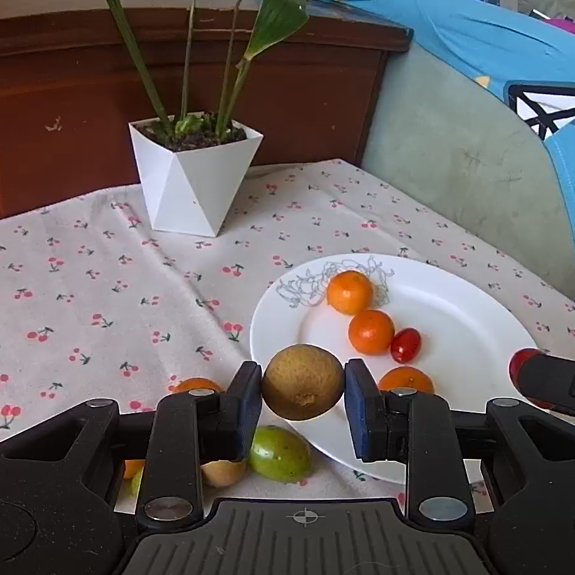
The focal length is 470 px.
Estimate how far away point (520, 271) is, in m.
0.41
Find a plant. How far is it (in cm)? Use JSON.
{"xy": [282, 16], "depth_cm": 19.4}
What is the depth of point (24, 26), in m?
0.26
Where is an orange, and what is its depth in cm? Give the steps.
Pixel: (349, 291)
Edge pixels: (328, 284), (371, 299)
Span in the image = sqrt((371 - 328)^2 + (299 - 284)^2) = 46 px
Actual span ≈ 3.1 cm
Distance = focal length * actual span / span in the image = 470 * 3.1 / 46 = 31.7 cm
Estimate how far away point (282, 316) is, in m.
0.30
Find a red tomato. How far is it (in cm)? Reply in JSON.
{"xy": [405, 345], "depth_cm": 28.8}
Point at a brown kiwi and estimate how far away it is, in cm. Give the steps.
Pixel: (304, 379)
Edge pixels: (302, 344), (302, 420)
Span in the image = 420 - 344 = 76 px
Actual span ≈ 2.4 cm
Distance = focal length * actual span / span in the image = 470 * 2.4 / 76 = 14.8 cm
